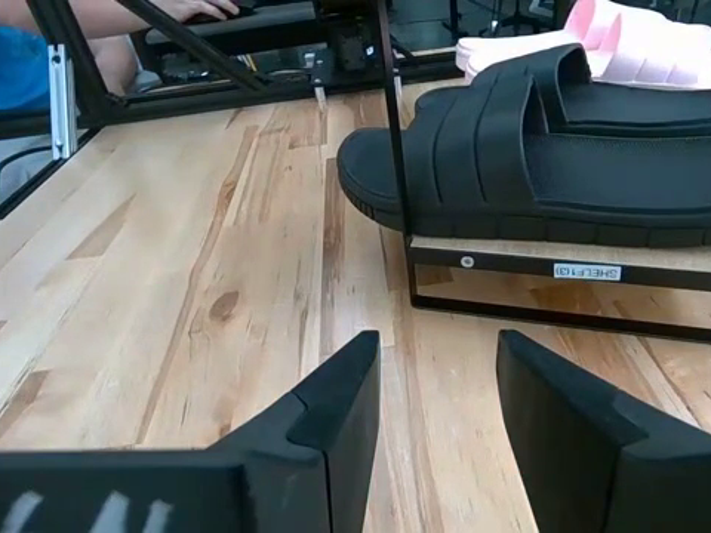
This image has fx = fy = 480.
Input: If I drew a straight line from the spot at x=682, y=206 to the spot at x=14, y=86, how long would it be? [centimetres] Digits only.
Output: 85
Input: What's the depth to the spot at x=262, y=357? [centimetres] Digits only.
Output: 28
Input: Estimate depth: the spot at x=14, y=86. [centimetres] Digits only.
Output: 72
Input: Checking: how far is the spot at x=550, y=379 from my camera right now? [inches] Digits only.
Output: 3
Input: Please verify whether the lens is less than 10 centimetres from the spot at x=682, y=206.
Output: no
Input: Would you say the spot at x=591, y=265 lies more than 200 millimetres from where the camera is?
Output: yes
